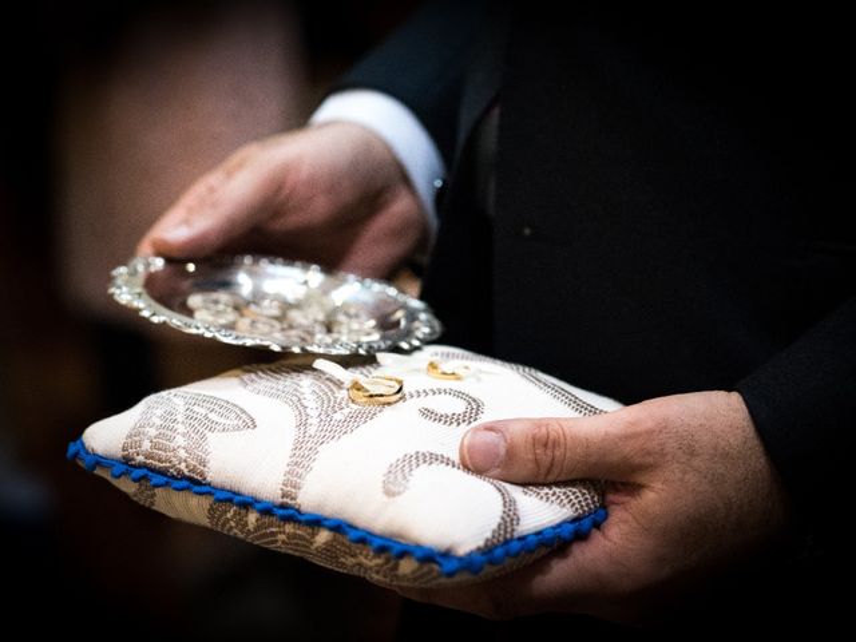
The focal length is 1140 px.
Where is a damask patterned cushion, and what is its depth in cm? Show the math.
Position in the image: (349, 467)
Edges: (72, 443), (598, 491)
Apparent span = √((598 − 72)² + (491 − 443)²) = 528 px
Real span ≈ 17.5 cm
Distance from the camera = focal length × real span ÷ apparent span = 1140 × 17.5 ÷ 528 = 37.8 cm
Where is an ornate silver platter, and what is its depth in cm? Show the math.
Position in the image: (274, 305)
Edges: (111, 284), (440, 327)
Apparent span = √((440 − 111)² + (327 − 284)²) = 332 px
Real span ≈ 14.6 cm
Distance from the camera = focal length × real span ÷ apparent span = 1140 × 14.6 ÷ 332 = 50.1 cm
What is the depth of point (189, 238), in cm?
52.2
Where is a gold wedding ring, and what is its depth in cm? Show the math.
Position in the image: (376, 391)
Edges: (348, 392), (403, 389)
Apparent span = √((403 − 348)² + (392 − 389)²) = 55 px
Real span ≈ 1.9 cm
Distance from the camera = focal length × real span ÷ apparent span = 1140 × 1.9 ÷ 55 = 39.4 cm
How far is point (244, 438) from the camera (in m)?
0.383
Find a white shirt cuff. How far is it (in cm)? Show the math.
Position in the image: (395, 138)
Edges: (345, 90), (439, 187)
Apparent span = √((439 − 345)² + (187 − 90)²) = 135 px
Real span ≈ 7.1 cm
Distance from the camera = focal length × real span ÷ apparent span = 1140 × 7.1 ÷ 135 = 60.0 cm
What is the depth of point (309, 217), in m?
0.585
